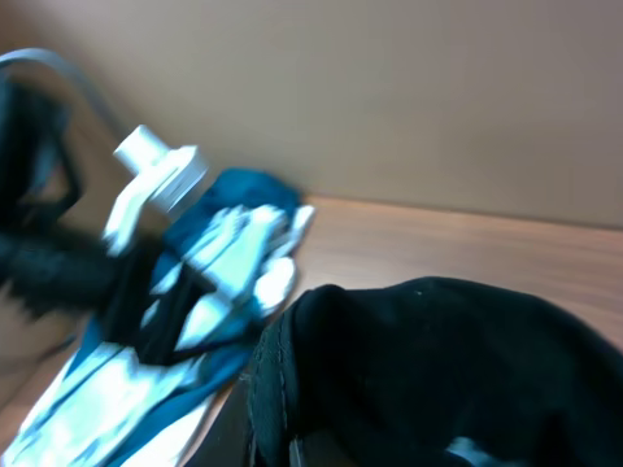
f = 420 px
**From the camera, how far is point (218, 29), in cm?**
50.0cm

**From the camera's point of view, is point (554, 136) more than 70cm away? (yes/no)**
No

**distance point (218, 29) and point (554, 136)
Answer in cm.**
38.4cm

**the depth at point (245, 310), in cm?**
57.6cm

**Would you say point (61, 126) is behind point (488, 75), depth-wise, from the camera's view? (yes/no)**
No

**Say which is nearer to the lens: point (519, 243) or point (230, 420).**
Point (230, 420)

**what is distance between point (488, 75) and point (61, 126)
Answer in cm.**
34.2cm

